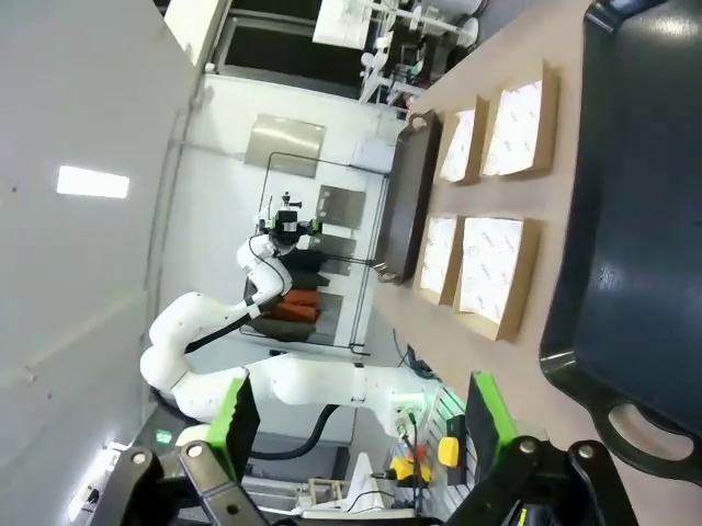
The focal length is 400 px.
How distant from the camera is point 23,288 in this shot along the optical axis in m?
1.781

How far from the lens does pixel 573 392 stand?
0.945ft

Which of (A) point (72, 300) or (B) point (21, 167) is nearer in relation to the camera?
(B) point (21, 167)

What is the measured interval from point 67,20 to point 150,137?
1688 mm

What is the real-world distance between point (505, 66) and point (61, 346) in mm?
3040

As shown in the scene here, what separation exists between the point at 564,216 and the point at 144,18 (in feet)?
10.721

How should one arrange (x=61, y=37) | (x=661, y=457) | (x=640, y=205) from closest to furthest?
1. (x=661, y=457)
2. (x=640, y=205)
3. (x=61, y=37)

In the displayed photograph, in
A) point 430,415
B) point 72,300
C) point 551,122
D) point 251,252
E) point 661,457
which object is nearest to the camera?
point 661,457

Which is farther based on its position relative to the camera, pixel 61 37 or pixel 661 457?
pixel 61 37

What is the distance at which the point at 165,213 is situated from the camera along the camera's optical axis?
12.743 ft

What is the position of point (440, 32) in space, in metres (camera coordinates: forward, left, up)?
(3.075, -0.795, 2.167)

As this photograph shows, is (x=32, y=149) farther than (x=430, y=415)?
Yes

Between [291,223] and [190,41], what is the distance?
3.732 m

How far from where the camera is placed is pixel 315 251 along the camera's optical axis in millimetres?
4240

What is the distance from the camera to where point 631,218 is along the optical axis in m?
0.274

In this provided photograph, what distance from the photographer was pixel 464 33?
302.9cm

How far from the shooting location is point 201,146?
4.066 m

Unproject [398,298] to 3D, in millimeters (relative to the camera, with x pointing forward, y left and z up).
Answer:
(903, -106, -60)

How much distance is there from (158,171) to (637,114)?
4017 mm

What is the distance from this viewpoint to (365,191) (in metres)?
4.421

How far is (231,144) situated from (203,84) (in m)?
0.829

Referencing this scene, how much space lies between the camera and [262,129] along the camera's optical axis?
4.165 metres

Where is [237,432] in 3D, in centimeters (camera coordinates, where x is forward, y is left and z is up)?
(11.2, 3.5, -4.9)
